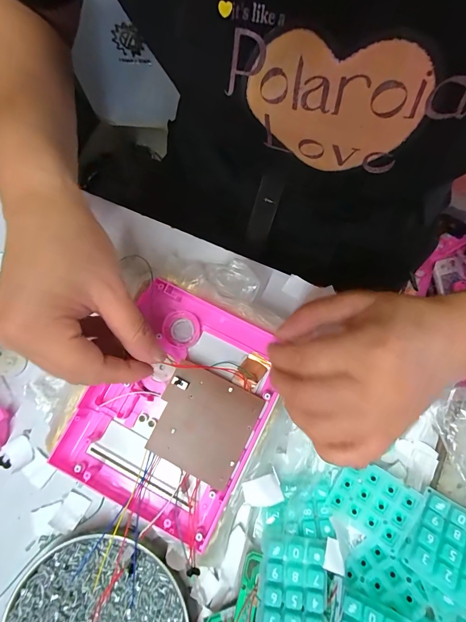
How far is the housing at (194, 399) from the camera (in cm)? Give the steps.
Edge pixels: (237, 316), (132, 513)
Real span ≈ 17.6 cm
Span in the image = √((237 - 132)² + (513 - 316)²) = 223 px
Focal length ≈ 320 px
Distance from the camera = focal length × real span / span in the image = 320 × 17.6 / 223 = 25.3 cm
